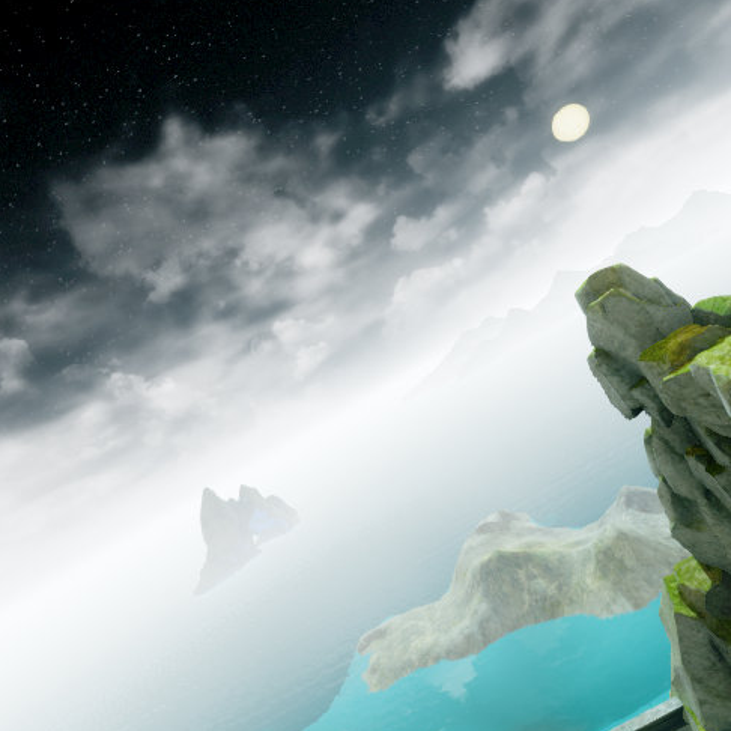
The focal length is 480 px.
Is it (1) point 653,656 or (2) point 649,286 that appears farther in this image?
(1) point 653,656

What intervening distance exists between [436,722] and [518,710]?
9110 mm

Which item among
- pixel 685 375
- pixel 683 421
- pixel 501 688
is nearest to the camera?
pixel 685 375

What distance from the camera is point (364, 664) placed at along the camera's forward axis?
68.3m

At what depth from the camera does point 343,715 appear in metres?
60.0

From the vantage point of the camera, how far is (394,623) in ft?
236

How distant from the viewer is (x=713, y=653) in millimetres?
22050

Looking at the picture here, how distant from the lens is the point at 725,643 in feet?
70.5

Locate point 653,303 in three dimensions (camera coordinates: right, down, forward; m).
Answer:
(11.79, -2.57, 20.76)

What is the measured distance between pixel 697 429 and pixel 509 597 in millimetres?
47823

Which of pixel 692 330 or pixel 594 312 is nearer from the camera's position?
pixel 692 330

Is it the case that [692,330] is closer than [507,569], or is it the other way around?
[692,330]

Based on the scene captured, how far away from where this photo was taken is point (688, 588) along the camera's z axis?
23.1 m

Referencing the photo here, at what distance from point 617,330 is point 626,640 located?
42.4 metres

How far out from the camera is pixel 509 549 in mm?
72053

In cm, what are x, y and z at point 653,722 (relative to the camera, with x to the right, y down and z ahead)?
(1375, 1722, 2424)

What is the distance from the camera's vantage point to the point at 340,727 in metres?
58.8

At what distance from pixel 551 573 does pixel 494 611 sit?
825 centimetres

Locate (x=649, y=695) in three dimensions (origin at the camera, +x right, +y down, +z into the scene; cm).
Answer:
(2462, 2896, 4408)

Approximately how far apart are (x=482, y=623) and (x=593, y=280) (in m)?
51.7

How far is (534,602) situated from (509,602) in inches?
118

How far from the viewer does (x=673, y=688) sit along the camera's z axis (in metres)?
25.1

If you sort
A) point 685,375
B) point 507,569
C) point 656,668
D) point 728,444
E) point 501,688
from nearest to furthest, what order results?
1. point 685,375
2. point 728,444
3. point 656,668
4. point 501,688
5. point 507,569
